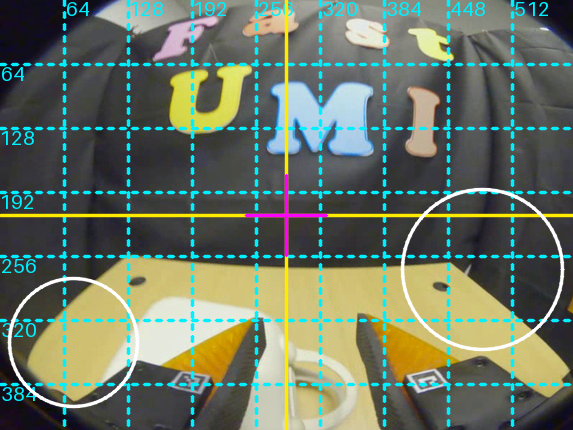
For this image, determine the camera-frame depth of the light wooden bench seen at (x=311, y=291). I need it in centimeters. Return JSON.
{"answer_cm": 58.0}
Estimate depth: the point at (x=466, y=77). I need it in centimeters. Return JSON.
{"answer_cm": 65.9}
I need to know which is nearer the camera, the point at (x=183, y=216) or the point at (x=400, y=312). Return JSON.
{"answer": "point at (x=400, y=312)"}
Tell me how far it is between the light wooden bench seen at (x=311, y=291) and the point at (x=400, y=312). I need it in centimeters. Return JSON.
{"answer_cm": 24.1}
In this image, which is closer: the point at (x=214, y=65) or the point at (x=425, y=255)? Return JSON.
{"answer": "point at (x=214, y=65)"}
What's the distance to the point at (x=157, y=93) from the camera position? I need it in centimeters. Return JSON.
{"answer_cm": 80.3}
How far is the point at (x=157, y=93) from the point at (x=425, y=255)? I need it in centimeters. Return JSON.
{"answer_cm": 154.4}
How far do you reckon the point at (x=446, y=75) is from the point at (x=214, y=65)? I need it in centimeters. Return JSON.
{"answer_cm": 111.2}
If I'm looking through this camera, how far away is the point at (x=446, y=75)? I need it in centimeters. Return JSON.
{"answer_cm": 73.3}
